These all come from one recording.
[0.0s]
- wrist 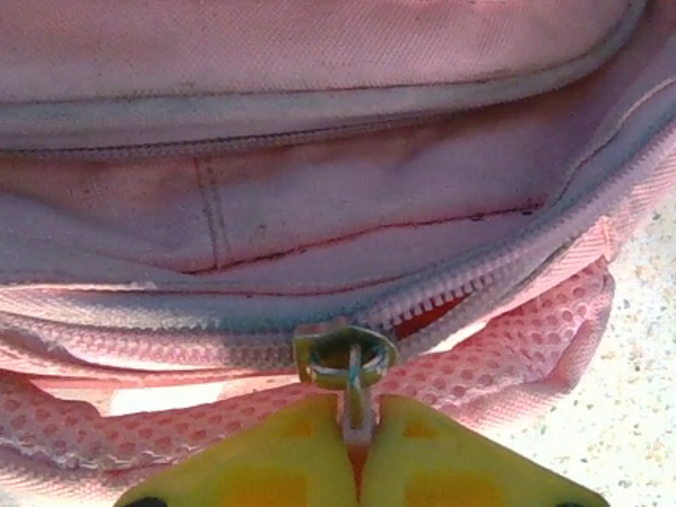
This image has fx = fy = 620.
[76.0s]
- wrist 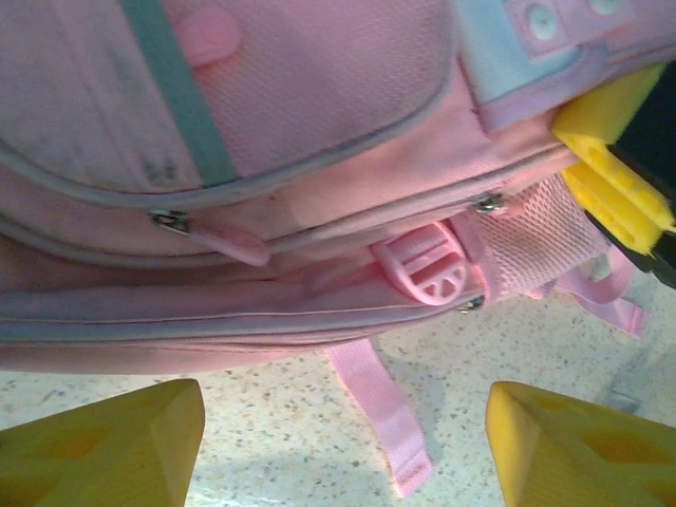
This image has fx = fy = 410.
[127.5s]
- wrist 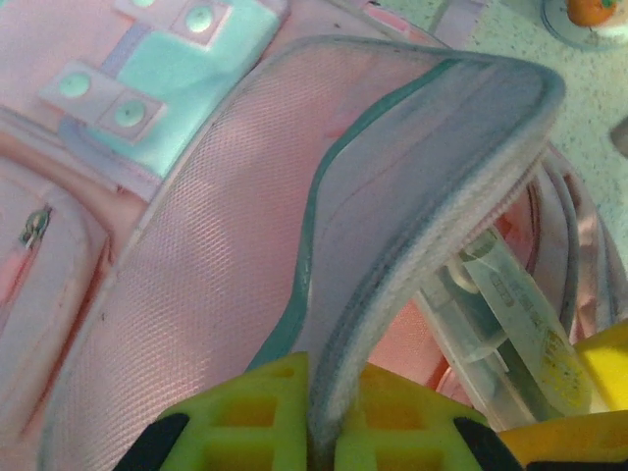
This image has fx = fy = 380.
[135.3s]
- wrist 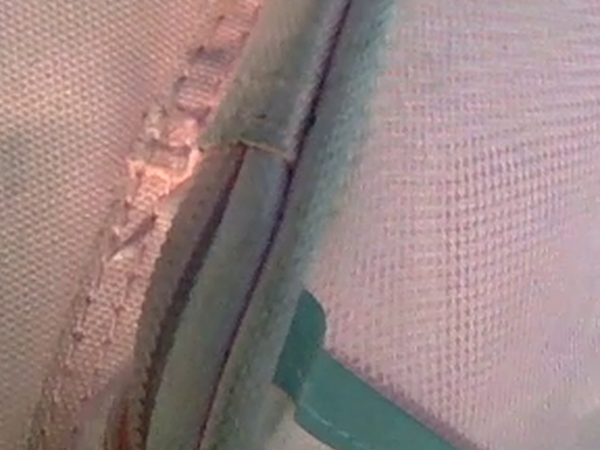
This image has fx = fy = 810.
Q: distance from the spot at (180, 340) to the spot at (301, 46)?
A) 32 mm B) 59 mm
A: A) 32 mm
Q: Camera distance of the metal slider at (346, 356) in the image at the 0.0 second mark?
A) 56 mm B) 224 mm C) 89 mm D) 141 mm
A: C) 89 mm
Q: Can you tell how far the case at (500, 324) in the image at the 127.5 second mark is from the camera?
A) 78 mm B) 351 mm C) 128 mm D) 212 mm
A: C) 128 mm
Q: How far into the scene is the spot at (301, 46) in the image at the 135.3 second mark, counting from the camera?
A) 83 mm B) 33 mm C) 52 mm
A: A) 83 mm
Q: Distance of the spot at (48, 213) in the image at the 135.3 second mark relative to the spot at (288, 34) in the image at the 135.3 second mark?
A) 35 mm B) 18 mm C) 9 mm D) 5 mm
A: A) 35 mm
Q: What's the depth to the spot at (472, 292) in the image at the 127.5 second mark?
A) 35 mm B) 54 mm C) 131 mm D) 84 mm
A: C) 131 mm
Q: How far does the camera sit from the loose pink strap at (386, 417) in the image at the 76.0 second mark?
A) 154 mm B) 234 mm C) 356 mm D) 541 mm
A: B) 234 mm
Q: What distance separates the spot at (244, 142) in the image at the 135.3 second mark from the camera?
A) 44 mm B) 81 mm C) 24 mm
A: B) 81 mm
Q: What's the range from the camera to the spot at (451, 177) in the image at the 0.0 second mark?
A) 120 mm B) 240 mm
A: A) 120 mm
